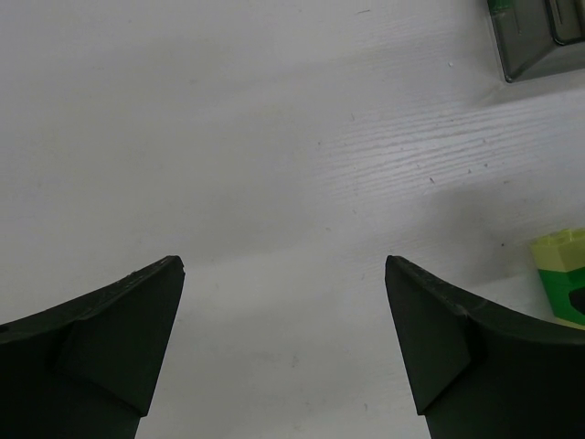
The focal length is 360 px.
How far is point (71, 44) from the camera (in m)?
0.301
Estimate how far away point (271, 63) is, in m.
0.290
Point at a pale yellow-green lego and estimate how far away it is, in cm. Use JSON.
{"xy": [558, 251], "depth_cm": 24.3}
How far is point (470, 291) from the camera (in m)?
0.274
